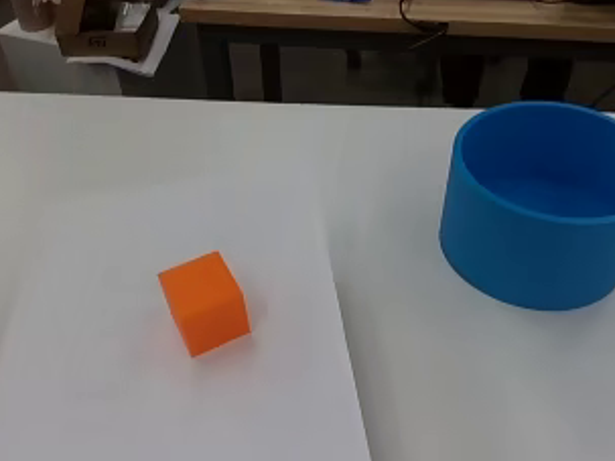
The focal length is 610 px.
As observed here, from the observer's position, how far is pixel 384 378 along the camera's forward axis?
1.592 ft

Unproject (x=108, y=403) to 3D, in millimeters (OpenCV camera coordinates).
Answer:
(-127, 110, 394)

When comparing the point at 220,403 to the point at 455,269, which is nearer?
the point at 220,403

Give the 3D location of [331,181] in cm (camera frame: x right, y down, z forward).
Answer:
(2.6, -5.2, 66.1)

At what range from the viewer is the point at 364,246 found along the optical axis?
59.0 cm

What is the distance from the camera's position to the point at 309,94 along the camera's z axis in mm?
2505

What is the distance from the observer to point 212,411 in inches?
15.26

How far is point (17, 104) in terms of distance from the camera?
782 mm

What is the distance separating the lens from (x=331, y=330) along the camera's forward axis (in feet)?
1.41

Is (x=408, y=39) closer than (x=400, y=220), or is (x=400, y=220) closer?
(x=400, y=220)

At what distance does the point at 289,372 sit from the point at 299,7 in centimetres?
100.1

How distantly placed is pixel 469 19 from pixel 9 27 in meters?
1.20

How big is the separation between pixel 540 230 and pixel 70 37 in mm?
1370

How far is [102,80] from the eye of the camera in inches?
63.19

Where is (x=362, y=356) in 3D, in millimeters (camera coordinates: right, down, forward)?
(44, 102, 501)

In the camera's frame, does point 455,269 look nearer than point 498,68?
Yes

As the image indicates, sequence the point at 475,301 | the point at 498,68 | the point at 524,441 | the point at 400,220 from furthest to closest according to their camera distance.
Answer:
the point at 498,68 > the point at 400,220 > the point at 475,301 > the point at 524,441

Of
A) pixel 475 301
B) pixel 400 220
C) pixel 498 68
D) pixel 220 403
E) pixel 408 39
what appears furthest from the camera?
pixel 498 68

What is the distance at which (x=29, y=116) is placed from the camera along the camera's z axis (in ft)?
2.50

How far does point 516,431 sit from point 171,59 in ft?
4.88

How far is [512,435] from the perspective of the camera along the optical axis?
1.473 ft

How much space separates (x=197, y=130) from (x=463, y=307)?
37.9 centimetres

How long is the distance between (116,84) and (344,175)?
1.13 metres
